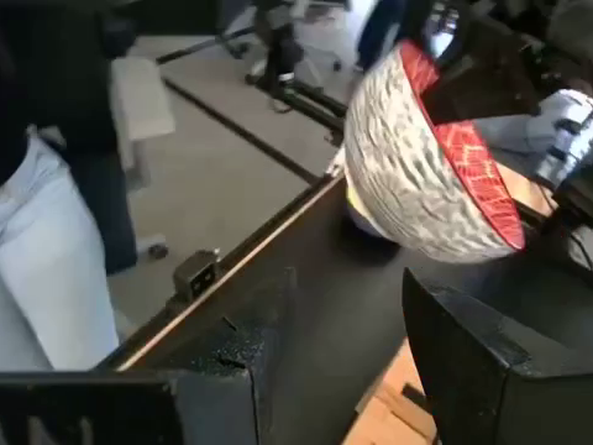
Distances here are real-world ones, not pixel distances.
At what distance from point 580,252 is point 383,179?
615 millimetres

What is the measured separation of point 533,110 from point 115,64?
919mm

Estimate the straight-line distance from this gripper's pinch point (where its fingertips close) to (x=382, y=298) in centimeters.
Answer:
45.3

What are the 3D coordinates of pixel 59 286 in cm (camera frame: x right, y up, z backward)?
(-42.2, -11.4, -74.4)

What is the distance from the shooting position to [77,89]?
2.748 feet

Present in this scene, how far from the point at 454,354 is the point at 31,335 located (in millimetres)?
880

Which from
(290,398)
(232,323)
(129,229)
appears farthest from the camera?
(129,229)

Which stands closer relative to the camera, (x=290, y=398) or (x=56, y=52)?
(x=290, y=398)

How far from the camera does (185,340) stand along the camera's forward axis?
18.45 inches

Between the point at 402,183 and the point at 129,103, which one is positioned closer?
the point at 402,183

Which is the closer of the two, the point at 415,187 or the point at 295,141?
the point at 415,187

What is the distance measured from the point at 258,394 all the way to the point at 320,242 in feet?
1.735

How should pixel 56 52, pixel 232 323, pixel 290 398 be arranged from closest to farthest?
1. pixel 232 323
2. pixel 290 398
3. pixel 56 52

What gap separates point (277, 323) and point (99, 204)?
931 mm

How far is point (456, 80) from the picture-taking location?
22.4cm

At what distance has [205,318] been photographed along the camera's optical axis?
19.25 inches

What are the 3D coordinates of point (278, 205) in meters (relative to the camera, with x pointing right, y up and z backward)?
(-0.069, 0.068, -1.640)

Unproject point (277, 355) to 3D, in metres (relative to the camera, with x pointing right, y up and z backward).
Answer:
(-0.004, -0.026, -0.078)

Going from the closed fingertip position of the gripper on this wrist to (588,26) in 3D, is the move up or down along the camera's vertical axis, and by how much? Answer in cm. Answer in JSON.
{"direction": "up", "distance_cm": 10.2}

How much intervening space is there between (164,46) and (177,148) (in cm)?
92.7

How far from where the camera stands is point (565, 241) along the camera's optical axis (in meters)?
0.630

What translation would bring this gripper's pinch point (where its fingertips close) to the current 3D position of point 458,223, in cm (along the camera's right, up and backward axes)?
(5.3, 1.8, -6.2)

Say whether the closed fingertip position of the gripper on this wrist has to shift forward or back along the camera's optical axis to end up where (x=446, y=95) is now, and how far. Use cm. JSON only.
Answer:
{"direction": "forward", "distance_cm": 12.2}

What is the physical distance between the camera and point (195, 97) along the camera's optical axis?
2.079m

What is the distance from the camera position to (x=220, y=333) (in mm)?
70

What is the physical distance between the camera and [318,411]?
17.11 inches

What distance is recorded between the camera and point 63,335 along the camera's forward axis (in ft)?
2.444
